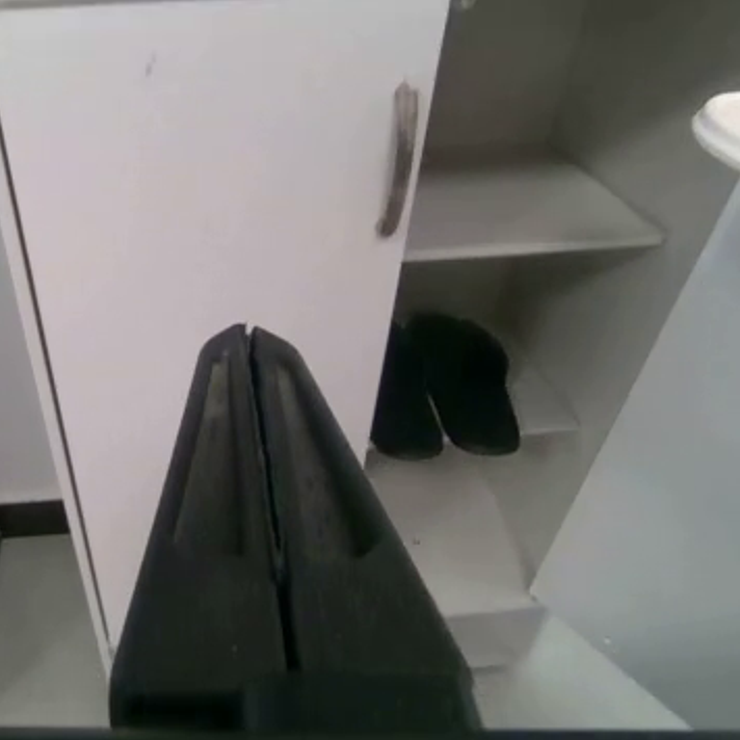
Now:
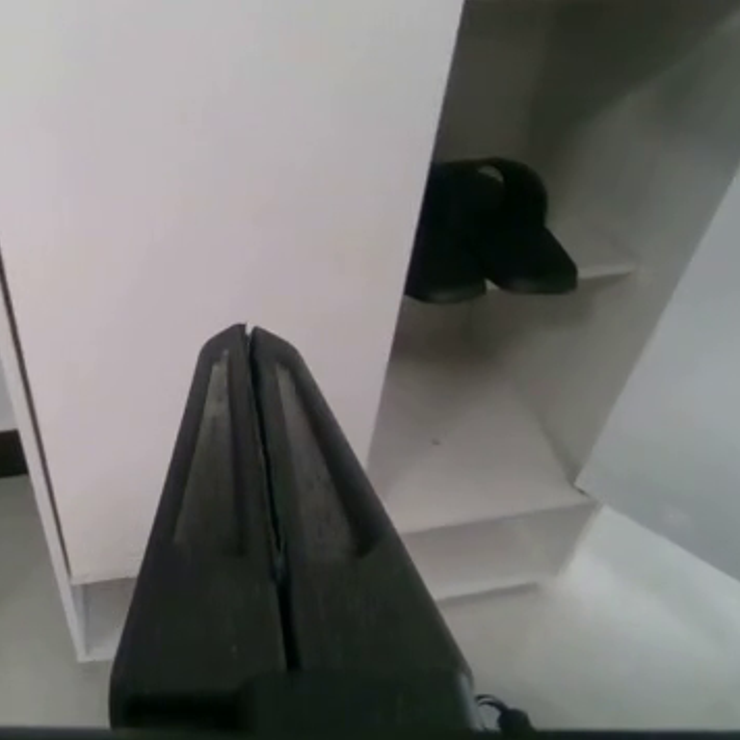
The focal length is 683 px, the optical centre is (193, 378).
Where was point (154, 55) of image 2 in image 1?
[176, 328]
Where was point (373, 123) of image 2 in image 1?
[334, 365]
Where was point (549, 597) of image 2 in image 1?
[516, 678]
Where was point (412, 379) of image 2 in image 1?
[405, 481]
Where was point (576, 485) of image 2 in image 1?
[530, 592]
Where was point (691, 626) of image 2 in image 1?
[636, 716]
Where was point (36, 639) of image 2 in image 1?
[79, 678]
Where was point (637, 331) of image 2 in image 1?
[576, 480]
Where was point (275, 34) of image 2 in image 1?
[260, 316]
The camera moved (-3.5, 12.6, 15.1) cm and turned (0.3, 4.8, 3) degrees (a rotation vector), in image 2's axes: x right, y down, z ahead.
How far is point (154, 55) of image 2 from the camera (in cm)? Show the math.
Same point in image 1: (176, 328)
Lens distortion: small
Corrected for the turn = (176, 328) rotated by (-0.3, -4.8, -3) degrees = (116, 334)
Shift in y = 334 - 55 = 279 px
Pixels from centre = 334 - 378 = -44 px
Depth = (focal length * move down - pixels from centre * move ahead) / shift = (683 * 12.6 - (-44) * 15.1) / 279 = (8605.8 - (-664.4)) / 279 = 9270.2 / 279 = 33.2 cm
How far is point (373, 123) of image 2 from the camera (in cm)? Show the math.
Same point in image 1: (334, 365)
Lens distortion: small
Corrected for the turn = (334, 365) rotated by (-0.3, -4.8, -3) degrees = (274, 363)
Shift in y = 363 - 123 = 240 px
Pixels from centre = 363 - 378 = -15 px
Depth = (focal length * move down - pixels from centre * move ahead) / shift = (683 * 12.6 - (-15) * 15.1) / 240 = (8605.8 - (-226.5)) / 240 = 8832.3 / 240 = 36.8 cm
